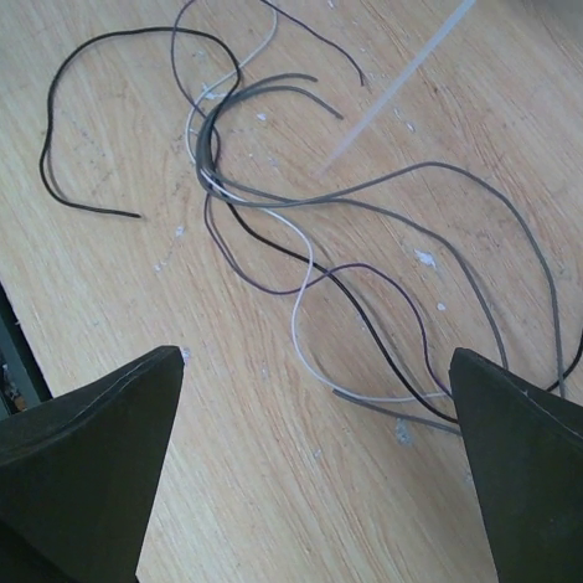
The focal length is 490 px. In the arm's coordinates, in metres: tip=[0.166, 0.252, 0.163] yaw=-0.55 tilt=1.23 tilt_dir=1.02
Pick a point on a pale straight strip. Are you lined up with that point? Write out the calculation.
Pale straight strip: at (447, 27)
Spot straight below the gripper: (319, 419)
Offset right in the picture ≈ 0.102 m
Offset up in the picture ≈ 0.311 m
Picture right, in the arm's axes = (cos(yaw), sin(yaw)) = (cos(-0.55), sin(-0.55)) = (0.853, -0.523)
Picture up, in the arm's axes = (-sin(yaw), cos(yaw)) = (0.523, 0.853)
Move = offset right × picture right + offset up × picture up = 0.102 × (0.853, -0.523) + 0.311 × (0.523, 0.853) = (0.250, 0.212) m
Target = tip + move = (0.166, 0.252) + (0.250, 0.212) = (0.416, 0.464) m
Length of the move = √(0.250² + 0.212²) = 0.328 m
Lined up (within 0.02 m)? 0.328 ≥ 0.02, so no
